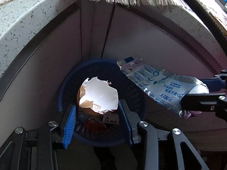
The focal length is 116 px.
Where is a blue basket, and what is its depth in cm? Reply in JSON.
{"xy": [130, 92], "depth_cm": 38.9}
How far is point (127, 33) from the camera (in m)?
0.249
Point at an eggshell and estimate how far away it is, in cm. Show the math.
Pixel: (98, 95)
Opposite edges: (91, 115), (105, 80)
Size in the image = sqrt((105 - 91)^2 + (115 - 80)^2) = 38 px
Real size: about 3.8 cm
Depth = focal length * real size / size in the image = 116 * 3.8 / 38 = 11.6 cm
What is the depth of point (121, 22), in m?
0.232
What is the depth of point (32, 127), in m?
0.237
